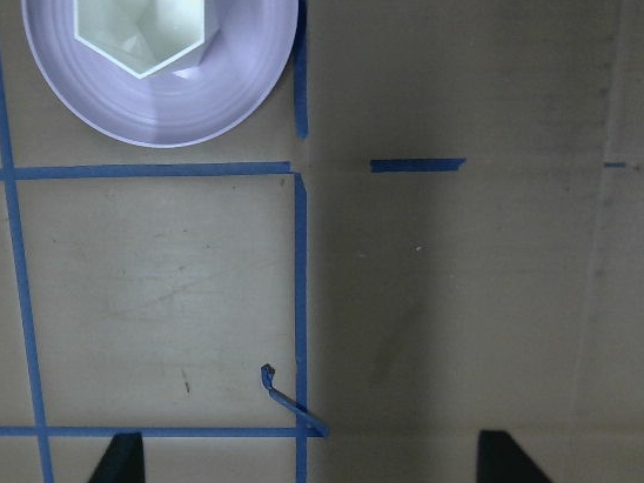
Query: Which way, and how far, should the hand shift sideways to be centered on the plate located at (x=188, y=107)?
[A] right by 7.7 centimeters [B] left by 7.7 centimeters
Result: [B] left by 7.7 centimeters
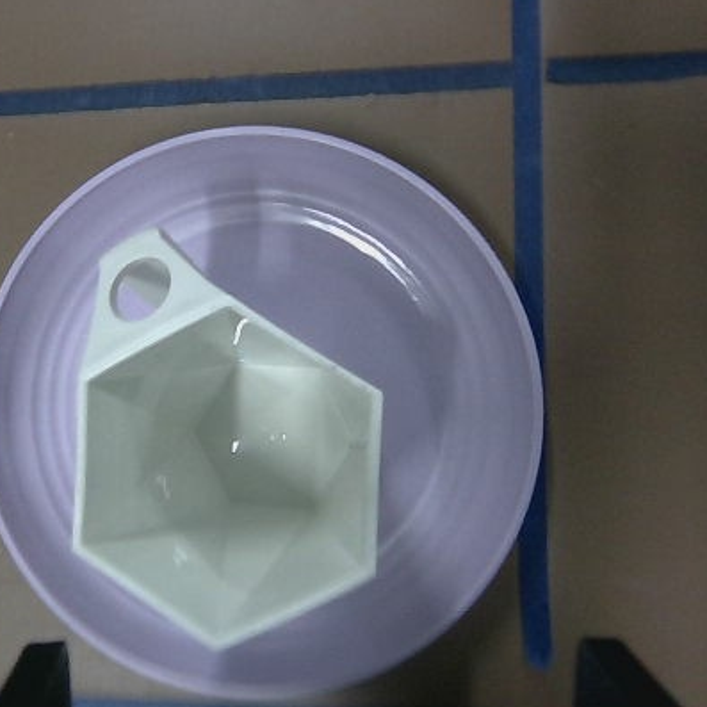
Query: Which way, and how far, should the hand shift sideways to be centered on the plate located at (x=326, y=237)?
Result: Right by 1.1 centimeters.
